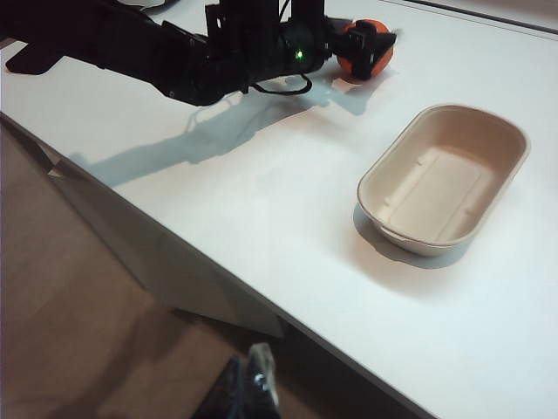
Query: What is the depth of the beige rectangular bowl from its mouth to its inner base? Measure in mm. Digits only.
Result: 48
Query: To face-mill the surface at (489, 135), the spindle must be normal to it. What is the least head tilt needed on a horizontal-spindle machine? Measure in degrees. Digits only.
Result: 20
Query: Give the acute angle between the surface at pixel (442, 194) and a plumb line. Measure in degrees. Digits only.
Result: 89
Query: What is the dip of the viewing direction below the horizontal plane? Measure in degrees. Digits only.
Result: 52
